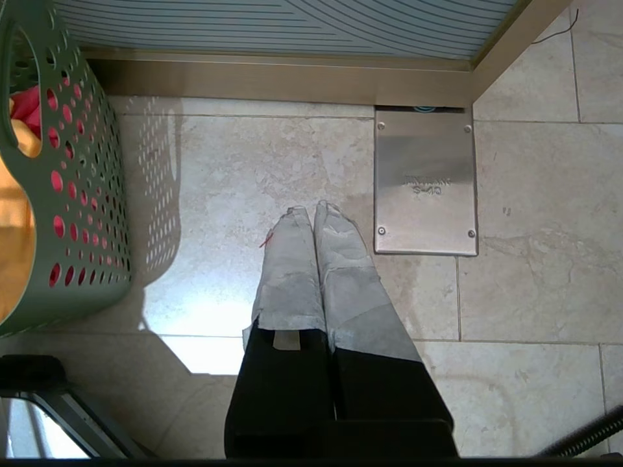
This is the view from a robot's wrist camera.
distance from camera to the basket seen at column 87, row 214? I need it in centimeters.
41.2 cm.

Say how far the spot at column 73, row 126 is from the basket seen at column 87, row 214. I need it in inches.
It's about 3.5 in.

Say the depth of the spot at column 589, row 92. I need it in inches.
Estimated at 26.7 in.

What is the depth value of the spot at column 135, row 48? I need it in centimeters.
The depth is 52.1 cm.

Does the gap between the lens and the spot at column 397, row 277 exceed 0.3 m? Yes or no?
Yes.

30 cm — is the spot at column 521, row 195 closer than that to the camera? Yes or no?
No.

